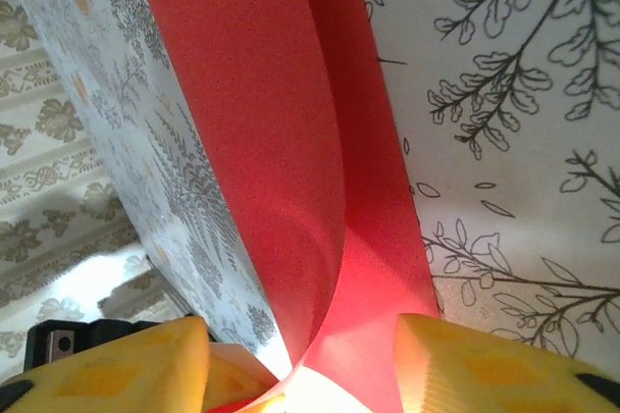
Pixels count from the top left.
**gap between jaw tips and the red sheet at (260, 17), in cm? Roughly is fine. Format: JSON**
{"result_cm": 8}

